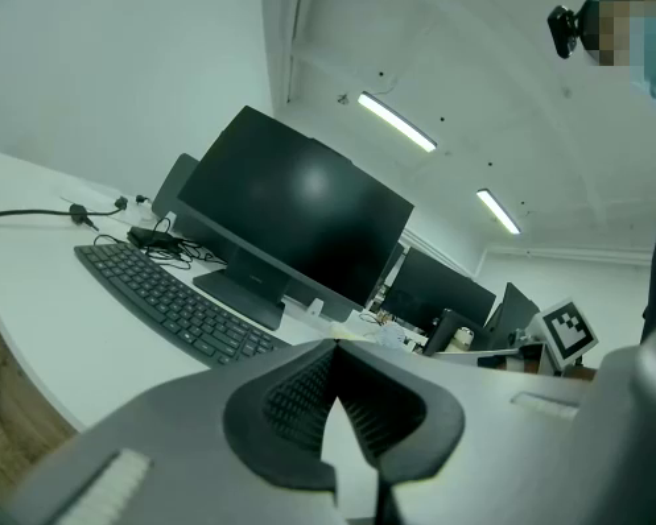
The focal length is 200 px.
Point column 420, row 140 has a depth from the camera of 2.15 m.
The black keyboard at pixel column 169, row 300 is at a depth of 0.26 m.
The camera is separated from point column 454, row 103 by 1.89 m.
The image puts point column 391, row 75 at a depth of 1.96 m.
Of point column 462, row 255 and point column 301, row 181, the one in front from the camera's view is point column 301, row 181.
